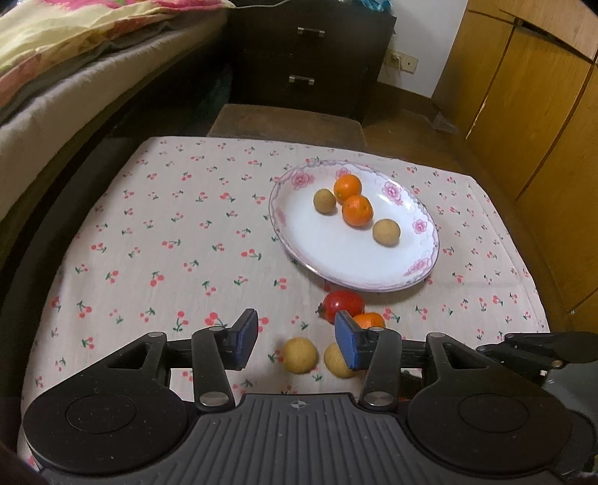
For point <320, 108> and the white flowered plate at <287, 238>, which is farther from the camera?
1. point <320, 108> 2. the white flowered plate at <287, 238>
1. point <320, 108>

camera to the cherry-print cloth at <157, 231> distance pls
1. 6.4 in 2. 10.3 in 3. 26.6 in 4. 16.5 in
2. 10.3 in

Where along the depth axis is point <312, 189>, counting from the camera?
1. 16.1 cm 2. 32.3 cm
2. 32.3 cm

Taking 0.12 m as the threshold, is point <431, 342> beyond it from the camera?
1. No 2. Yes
1. No

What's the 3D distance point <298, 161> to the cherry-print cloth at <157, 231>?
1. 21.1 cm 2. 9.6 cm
1. 21.1 cm

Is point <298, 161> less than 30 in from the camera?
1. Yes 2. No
1. Yes

